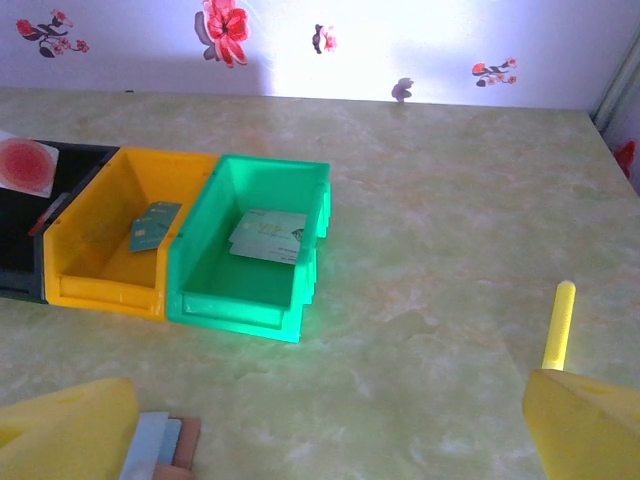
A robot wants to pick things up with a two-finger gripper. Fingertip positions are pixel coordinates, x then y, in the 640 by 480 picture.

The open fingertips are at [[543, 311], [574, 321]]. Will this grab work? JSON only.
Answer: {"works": true}

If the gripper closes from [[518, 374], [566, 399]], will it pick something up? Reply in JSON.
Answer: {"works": false, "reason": "misses"}

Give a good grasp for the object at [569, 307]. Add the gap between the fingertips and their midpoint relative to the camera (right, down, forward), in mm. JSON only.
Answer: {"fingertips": [[537, 317], [578, 333]], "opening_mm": 36, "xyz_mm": [220, 79, 360]}

